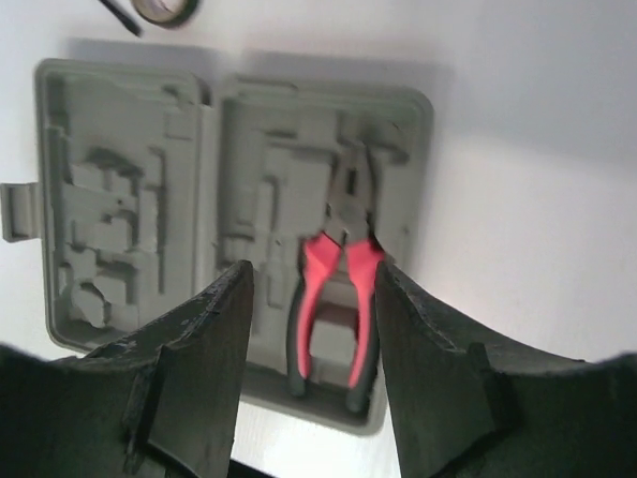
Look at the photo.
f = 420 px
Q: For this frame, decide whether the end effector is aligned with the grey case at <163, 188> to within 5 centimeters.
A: nope
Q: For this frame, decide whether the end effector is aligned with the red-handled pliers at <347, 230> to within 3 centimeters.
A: nope
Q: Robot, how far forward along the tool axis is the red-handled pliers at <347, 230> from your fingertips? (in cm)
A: Estimated 5.9 centimeters.
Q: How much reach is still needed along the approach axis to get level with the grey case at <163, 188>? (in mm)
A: 108 millimeters more.
